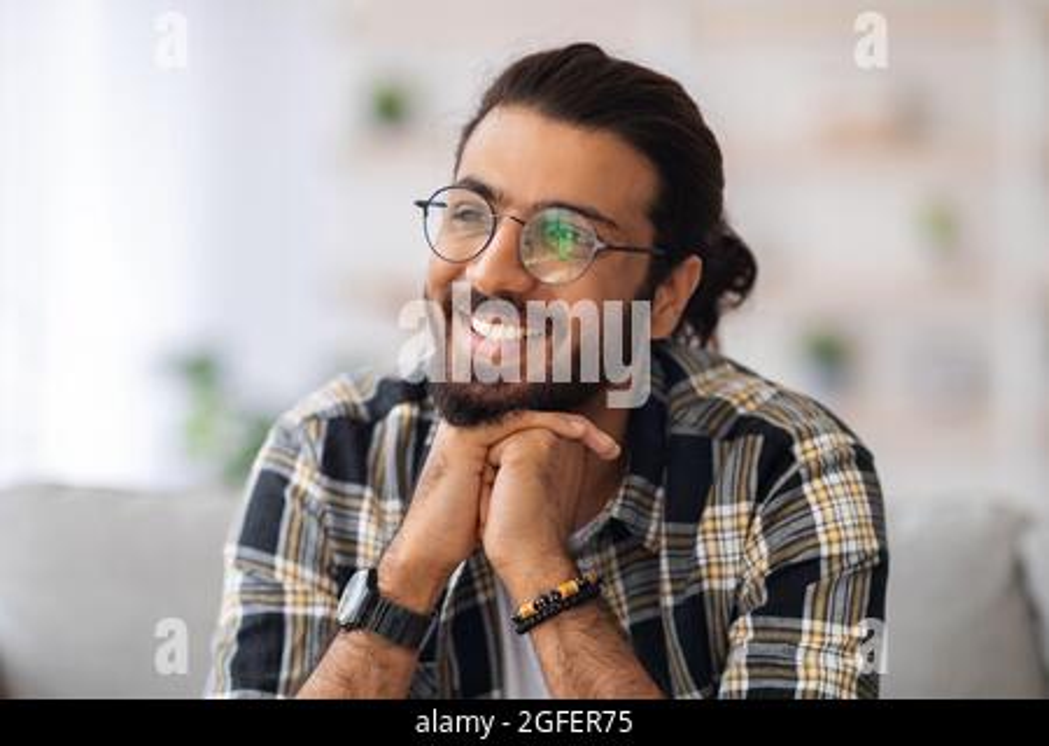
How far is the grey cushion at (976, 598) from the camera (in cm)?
245.9
